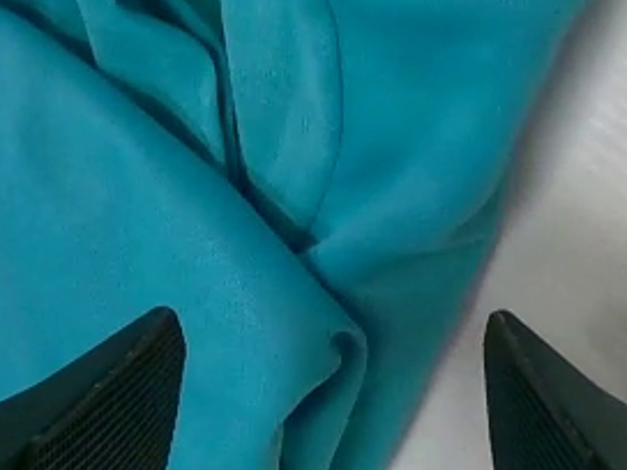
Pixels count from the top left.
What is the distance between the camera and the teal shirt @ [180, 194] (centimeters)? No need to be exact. 21 centimetres
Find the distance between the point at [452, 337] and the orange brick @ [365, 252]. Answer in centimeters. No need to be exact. I can't see the orange brick here.
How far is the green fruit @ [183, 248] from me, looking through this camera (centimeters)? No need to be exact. I can't see the green fruit here.
